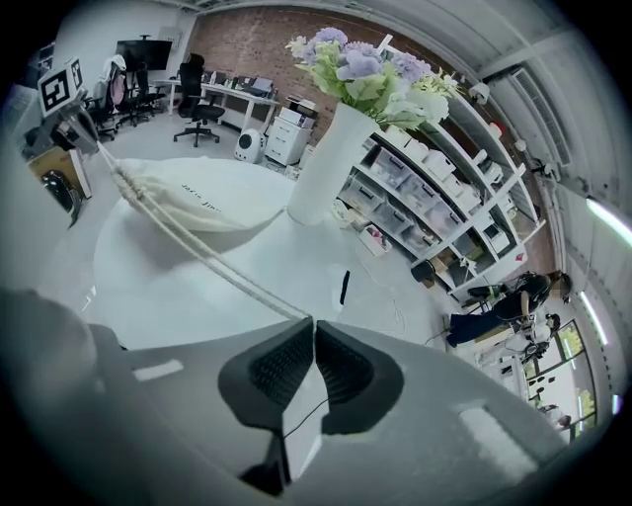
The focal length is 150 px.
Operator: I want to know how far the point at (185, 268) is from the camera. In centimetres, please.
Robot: 16.3
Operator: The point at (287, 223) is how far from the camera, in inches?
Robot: 11.9
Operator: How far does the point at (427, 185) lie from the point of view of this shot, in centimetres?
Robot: 126.0
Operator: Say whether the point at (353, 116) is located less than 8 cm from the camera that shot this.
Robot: no
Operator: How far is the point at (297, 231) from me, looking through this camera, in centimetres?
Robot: 30.2
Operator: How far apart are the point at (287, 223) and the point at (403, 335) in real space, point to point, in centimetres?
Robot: 139.8
